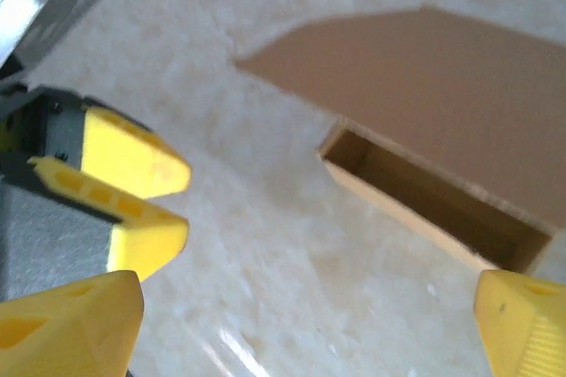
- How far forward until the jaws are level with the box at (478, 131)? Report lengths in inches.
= 2.4
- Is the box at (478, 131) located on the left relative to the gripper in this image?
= No
